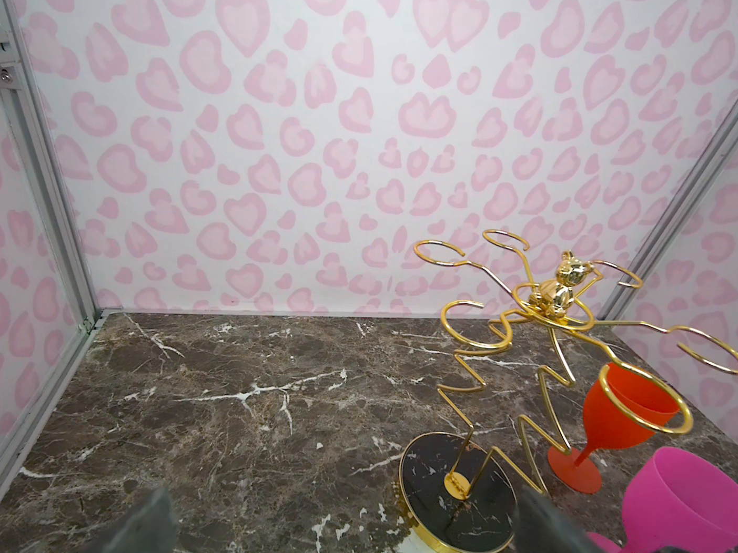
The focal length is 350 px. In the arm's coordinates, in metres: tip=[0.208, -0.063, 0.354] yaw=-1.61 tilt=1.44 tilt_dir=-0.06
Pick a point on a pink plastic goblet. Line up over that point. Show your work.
Pink plastic goblet: pixel (687, 510)
Going straight down, the gripper lands: below the picture
Gap right in the picture ≈ 0.346 m
Gap up in the picture ≈ 0.116 m
Picture right, in the arm's axes = (cos(yaw), sin(yaw)) = (cos(-1.61), sin(-1.61)) = (-0.039, -0.999)
Picture up, in the arm's axes = (-sin(yaw), cos(yaw)) = (0.999, -0.039)
Move = gap right · picture right + gap up · picture up = 0.346 · (-0.039, -0.999) + 0.116 · (0.999, -0.039) = (0.102, -0.350) m
Goal = tip + move = (0.208, -0.063) + (0.102, -0.350) = (0.310, -0.413) m
Distance to move = √(0.102² + (-0.350)²) = 0.365 m
Lined up before moving (within 0.02 m)? 0.365 ≥ 0.02, so no
